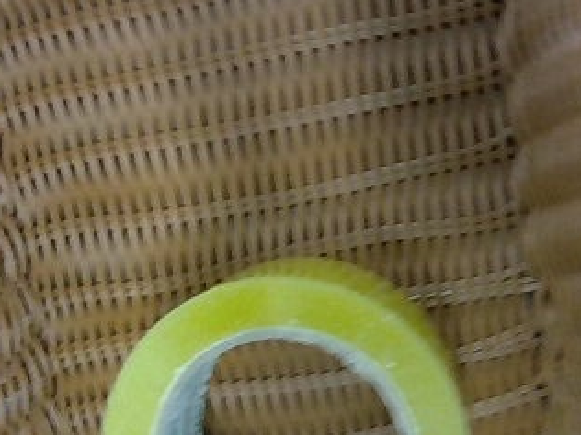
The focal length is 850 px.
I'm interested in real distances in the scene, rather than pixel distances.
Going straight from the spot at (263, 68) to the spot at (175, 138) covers 3.8 cm.
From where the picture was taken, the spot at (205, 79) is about 29.3 cm away.
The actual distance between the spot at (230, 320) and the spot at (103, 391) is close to 9.4 cm.
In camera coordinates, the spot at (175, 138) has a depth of 29.6 cm.
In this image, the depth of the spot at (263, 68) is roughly 29.0 cm.
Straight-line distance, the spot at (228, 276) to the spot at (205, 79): 6.7 cm.
